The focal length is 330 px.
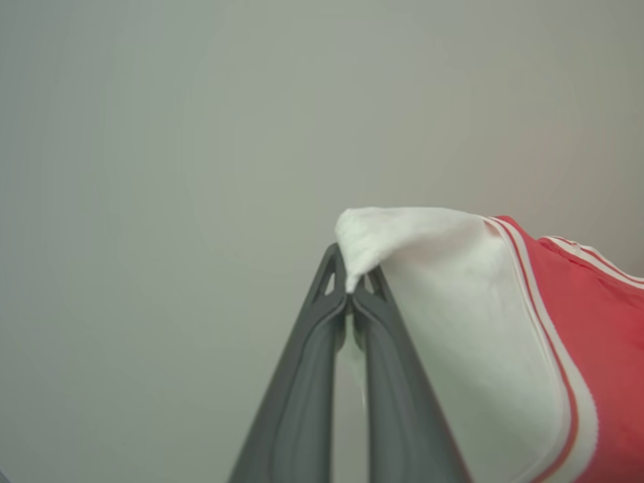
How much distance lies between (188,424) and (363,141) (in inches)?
10.57

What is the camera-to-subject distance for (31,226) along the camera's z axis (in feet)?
0.94

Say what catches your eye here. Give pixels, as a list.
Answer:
- white sleeve (443, 302)

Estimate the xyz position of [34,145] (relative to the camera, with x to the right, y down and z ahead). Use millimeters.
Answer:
(-249, -83, 281)

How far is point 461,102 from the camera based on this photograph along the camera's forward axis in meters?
0.29

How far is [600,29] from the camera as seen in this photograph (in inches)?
11.21

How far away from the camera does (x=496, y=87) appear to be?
0.937 feet

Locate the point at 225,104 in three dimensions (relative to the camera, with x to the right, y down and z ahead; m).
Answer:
(-0.086, -0.121, 0.288)

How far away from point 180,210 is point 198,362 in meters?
0.13

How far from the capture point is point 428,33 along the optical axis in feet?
0.94

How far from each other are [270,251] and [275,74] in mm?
157

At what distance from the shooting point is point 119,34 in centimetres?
27.3

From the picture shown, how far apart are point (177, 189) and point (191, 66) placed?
0.11 m

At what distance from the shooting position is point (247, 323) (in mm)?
259

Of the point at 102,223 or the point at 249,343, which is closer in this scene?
the point at 249,343

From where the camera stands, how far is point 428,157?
29.0 centimetres
